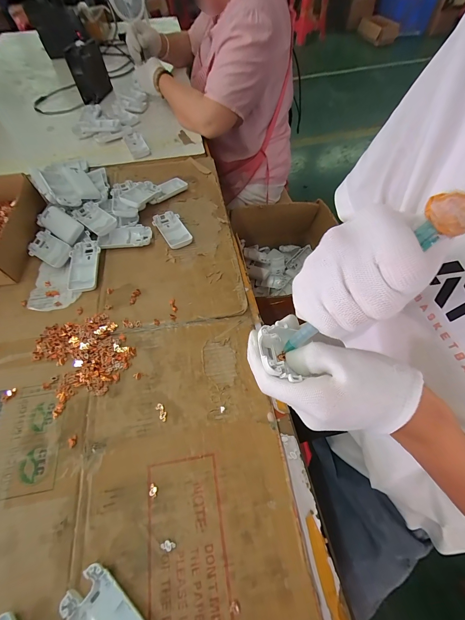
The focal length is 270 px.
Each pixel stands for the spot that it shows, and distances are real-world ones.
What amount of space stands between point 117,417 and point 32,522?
0.125m

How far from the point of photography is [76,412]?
34.1cm

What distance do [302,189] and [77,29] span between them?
1.149 metres

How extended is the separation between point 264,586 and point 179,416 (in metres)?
0.184

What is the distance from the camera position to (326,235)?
0.184m

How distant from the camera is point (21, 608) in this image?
252 millimetres

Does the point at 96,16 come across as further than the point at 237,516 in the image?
Yes

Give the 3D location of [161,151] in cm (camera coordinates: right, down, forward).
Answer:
(-16.7, -37.1, 62.6)

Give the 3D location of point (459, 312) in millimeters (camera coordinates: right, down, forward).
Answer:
(175, 2, 207)

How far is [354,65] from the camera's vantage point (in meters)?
2.067

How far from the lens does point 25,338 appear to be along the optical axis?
1.304 ft

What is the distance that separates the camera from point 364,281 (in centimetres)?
16.0

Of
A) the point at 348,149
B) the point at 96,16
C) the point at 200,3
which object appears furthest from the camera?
the point at 348,149

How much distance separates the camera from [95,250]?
463mm

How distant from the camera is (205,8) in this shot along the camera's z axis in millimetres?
702

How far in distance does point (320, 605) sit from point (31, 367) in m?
0.429

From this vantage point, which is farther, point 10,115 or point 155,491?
point 10,115

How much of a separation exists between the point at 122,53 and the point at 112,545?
1.310 metres

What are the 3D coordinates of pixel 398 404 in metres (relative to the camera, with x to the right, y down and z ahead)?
(0.117, 0.067, 0.189)

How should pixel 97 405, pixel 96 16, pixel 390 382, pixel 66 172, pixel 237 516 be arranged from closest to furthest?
pixel 390 382 < pixel 237 516 < pixel 97 405 < pixel 66 172 < pixel 96 16

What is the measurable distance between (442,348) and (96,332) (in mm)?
413

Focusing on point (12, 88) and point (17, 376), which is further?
point (12, 88)

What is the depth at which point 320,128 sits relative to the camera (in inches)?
68.41
